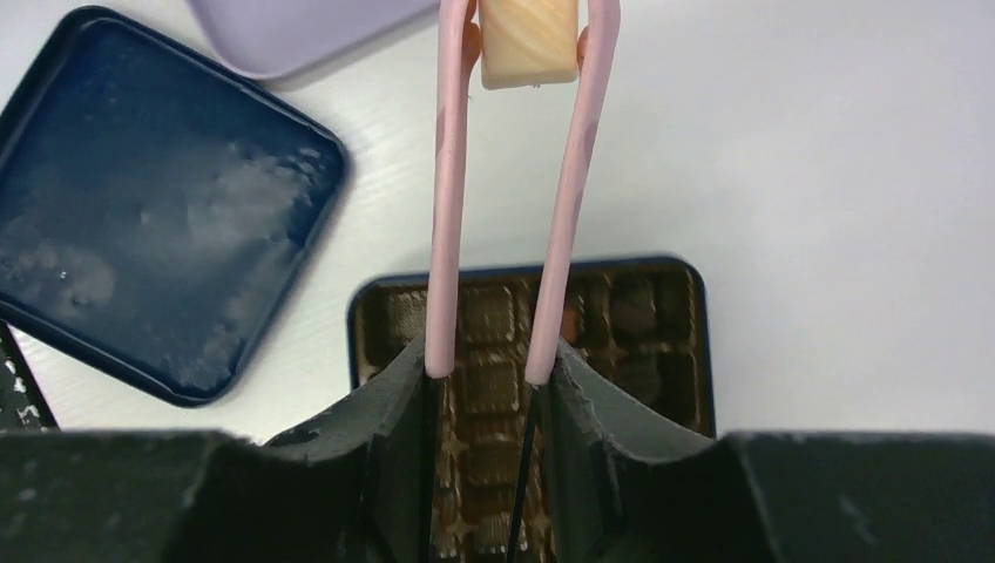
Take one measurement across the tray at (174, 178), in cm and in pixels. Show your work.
True size: about 19.4 cm
Edge pixels: (65, 352), (217, 64)
Apparent size = sqrt((217 - 65)^2 + (352 - 64)^2) = 326 px
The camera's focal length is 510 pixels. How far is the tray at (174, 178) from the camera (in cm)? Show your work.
Distance from the camera = focal length * true size / apparent size = 510 * 19.4 / 326 = 30.3 cm
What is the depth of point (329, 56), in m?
0.305
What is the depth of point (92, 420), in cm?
30.0
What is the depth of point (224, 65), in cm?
29.2
